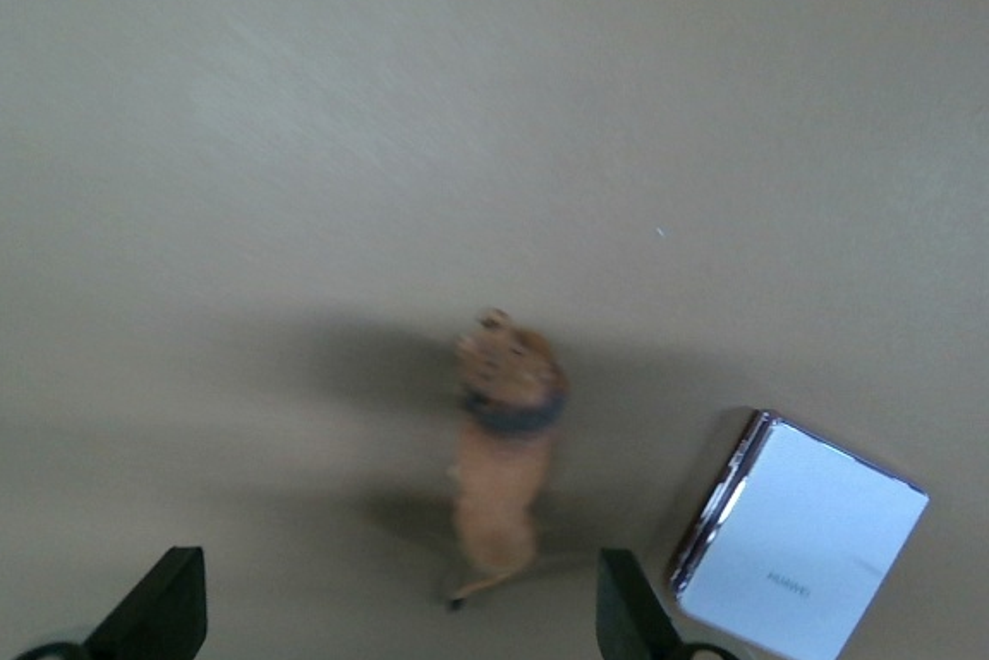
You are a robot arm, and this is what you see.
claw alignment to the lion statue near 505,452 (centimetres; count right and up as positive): [+2.9, +1.5]
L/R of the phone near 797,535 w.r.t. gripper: right
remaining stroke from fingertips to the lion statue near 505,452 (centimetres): 4.1
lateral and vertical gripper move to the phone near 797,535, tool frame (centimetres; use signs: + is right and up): [+14.8, -3.4]
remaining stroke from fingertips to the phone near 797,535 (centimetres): 9.2
